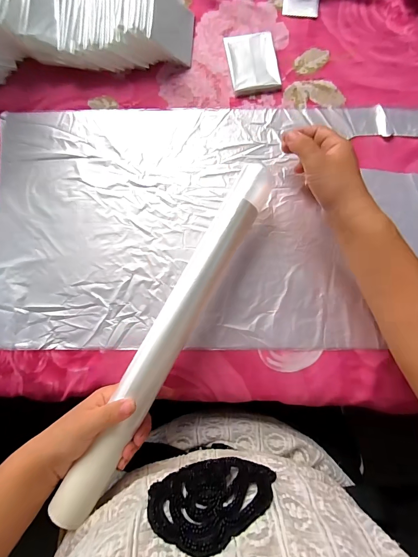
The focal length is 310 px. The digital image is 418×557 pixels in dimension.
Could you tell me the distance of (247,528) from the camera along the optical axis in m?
0.215

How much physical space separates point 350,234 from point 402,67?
27.7cm

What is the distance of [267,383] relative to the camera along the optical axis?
1.161ft

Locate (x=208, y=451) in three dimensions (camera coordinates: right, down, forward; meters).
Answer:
(0.000, 0.183, 0.325)

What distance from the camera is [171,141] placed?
0.402 m

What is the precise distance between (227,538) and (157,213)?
325 millimetres

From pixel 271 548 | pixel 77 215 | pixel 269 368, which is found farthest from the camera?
pixel 77 215

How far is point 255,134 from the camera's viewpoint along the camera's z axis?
0.399m

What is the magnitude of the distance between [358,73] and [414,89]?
0.242ft

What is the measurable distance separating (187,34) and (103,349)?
428mm

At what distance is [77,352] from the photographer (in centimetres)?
36.3

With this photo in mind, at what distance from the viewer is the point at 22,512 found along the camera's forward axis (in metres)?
0.288

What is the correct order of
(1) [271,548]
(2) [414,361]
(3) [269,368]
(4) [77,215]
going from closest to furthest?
1. (1) [271,548]
2. (2) [414,361]
3. (3) [269,368]
4. (4) [77,215]

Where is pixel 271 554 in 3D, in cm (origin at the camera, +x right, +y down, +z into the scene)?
(4.1, 18.0, 20.1)

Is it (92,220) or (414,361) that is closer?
(414,361)

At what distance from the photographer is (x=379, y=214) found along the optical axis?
289 mm

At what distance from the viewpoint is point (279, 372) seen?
35.3cm

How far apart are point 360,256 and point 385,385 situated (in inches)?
6.26

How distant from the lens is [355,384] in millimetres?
349

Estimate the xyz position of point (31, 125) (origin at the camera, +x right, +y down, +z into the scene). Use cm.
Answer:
(-23.4, -20.2, 40.6)

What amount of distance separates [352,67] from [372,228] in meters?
0.264

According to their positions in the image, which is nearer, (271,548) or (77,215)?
(271,548)
